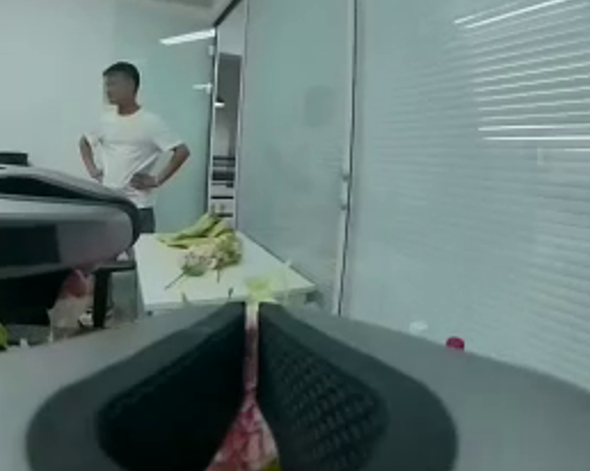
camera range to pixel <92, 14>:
218 centimeters
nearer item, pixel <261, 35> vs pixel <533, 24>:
Pixel <533, 24>
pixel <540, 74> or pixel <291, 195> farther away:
Pixel <291, 195>
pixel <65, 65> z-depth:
220 centimeters
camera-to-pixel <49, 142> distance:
230 centimeters
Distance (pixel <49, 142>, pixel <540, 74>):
305 centimeters
